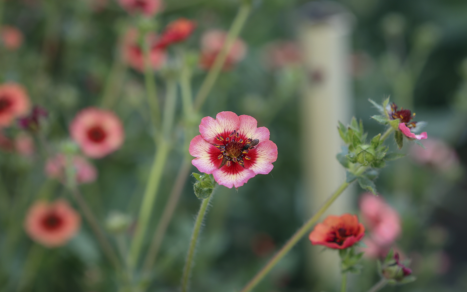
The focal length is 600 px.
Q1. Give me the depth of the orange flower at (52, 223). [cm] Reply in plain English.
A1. Estimated at 27.6 cm.

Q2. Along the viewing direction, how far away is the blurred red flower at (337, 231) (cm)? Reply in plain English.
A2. Estimated at 18.1 cm.

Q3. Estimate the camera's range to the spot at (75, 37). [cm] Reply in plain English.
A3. I'd say 32.1 cm.

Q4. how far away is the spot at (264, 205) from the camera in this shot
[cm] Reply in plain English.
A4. Around 37.3 cm.

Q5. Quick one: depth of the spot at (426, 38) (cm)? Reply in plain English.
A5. The spot at (426, 38) sits about 34.0 cm away.

